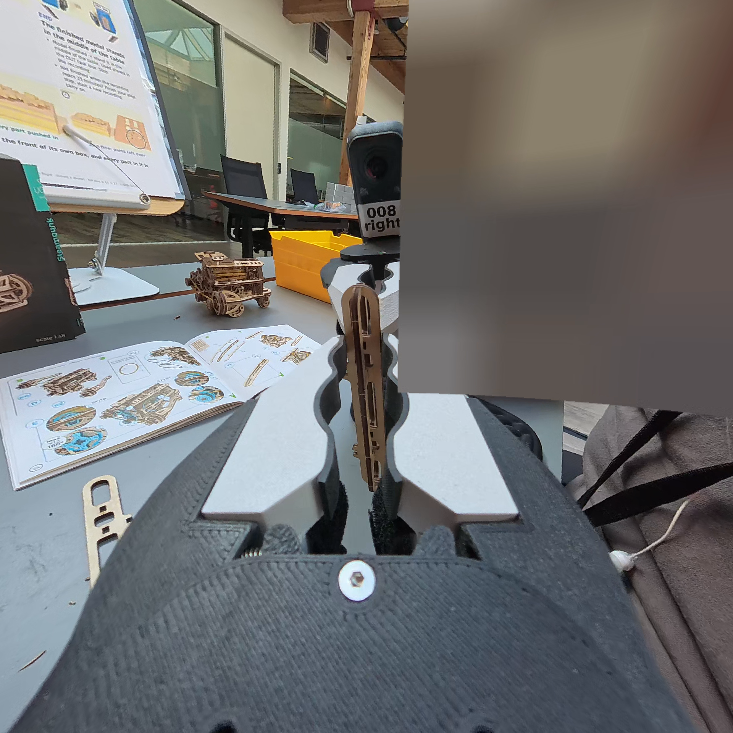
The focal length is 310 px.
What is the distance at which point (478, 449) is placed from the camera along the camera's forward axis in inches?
3.06

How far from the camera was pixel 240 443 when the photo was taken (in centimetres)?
8.0

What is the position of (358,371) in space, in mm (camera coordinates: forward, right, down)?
(149, -4, 2)

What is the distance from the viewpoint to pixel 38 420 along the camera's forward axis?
0.237m

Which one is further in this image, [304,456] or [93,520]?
[93,520]

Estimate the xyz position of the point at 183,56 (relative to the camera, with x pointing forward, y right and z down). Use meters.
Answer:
(3.483, -2.074, -3.514)

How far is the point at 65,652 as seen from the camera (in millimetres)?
47

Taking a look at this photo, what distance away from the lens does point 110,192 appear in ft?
1.265

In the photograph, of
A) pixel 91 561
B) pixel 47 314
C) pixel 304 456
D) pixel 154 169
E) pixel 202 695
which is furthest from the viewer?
pixel 154 169

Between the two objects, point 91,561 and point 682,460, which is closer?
point 91,561

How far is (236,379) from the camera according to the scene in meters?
0.322

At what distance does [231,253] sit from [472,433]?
4.604 m

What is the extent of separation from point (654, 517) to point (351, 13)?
563.3cm

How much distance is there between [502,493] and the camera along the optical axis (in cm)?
6.7

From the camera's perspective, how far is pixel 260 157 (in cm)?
466.7

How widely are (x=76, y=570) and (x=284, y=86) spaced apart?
610.0 centimetres

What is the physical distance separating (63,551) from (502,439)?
0.766 feet
